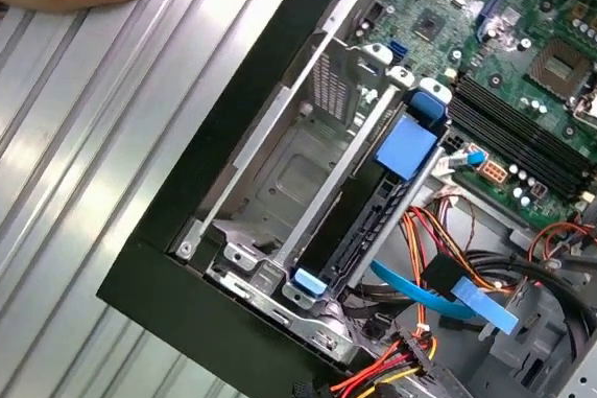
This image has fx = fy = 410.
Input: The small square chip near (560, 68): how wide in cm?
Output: 4.3
